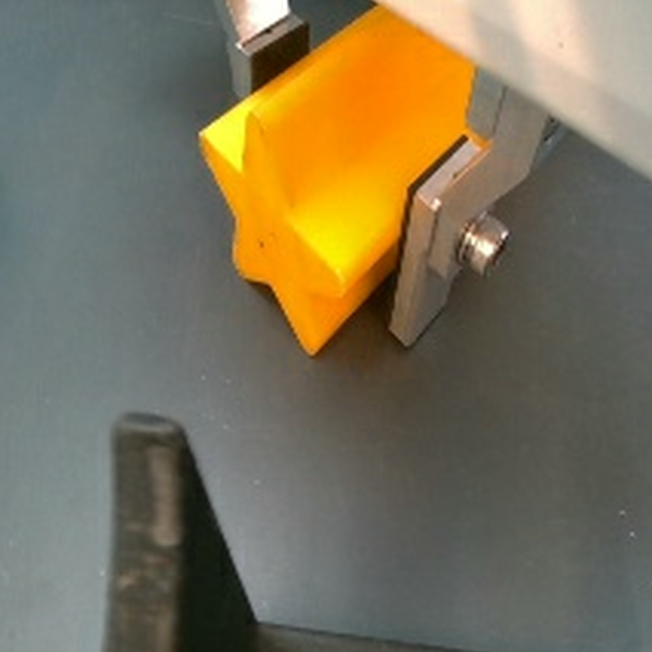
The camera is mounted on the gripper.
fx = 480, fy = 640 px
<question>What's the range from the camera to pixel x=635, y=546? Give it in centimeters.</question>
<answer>11.4 cm.</answer>
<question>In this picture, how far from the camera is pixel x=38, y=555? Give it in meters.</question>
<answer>0.109 m.</answer>
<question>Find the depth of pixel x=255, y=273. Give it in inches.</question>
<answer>5.5 in.</answer>
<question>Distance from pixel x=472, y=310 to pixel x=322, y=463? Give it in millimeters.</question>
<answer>58 mm.</answer>
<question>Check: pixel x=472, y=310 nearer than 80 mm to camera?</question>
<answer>No.</answer>
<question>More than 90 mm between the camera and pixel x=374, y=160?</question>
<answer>Yes.</answer>
